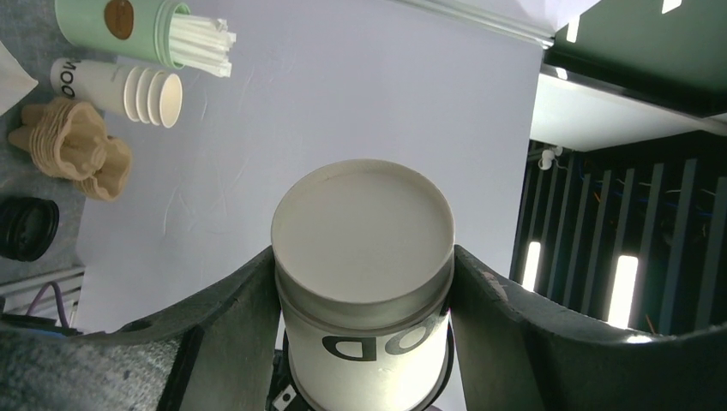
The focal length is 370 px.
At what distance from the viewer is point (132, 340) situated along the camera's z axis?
5.9 centimetres

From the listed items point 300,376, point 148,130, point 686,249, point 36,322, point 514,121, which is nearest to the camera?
point 300,376

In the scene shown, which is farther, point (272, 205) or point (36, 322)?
point (272, 205)

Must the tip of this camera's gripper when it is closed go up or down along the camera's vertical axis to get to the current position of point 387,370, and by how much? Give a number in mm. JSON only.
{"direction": "down", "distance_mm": 40}

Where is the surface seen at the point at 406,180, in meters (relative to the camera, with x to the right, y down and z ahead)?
(0.014, -0.010, 0.138)

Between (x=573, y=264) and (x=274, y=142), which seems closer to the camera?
(x=274, y=142)

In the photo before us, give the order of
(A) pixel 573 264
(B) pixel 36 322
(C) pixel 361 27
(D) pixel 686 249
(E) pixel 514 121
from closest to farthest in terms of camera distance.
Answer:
1. (B) pixel 36 322
2. (C) pixel 361 27
3. (E) pixel 514 121
4. (D) pixel 686 249
5. (A) pixel 573 264

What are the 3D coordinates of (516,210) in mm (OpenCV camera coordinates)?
(369, 9, 926)

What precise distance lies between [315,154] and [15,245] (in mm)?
520

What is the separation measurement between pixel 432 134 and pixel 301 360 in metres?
0.80

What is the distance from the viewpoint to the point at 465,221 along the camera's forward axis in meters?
0.90

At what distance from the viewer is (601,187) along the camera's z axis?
207.8 centimetres

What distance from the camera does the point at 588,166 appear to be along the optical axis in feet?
7.24

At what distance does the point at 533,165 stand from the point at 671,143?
2.727ft

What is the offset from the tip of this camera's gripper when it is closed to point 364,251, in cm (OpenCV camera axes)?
(0.0, -0.4, -2.9)

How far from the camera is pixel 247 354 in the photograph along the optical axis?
3.85 inches

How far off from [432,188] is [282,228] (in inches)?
2.14

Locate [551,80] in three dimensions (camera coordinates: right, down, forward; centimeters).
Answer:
(73.6, -51.3, 148.6)

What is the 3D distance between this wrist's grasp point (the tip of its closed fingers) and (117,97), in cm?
59.0

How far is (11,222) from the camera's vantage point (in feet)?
1.63

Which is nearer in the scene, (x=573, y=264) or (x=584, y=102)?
(x=584, y=102)

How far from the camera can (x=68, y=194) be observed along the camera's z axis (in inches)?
25.37

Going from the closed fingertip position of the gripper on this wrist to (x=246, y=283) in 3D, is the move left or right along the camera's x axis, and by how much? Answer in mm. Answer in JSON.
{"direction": "left", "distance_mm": 31}

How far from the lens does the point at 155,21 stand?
555 mm

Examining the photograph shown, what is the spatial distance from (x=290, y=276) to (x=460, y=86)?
2.896ft

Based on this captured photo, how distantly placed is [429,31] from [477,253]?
21.60 inches

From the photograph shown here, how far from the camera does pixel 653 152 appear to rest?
1.81 meters
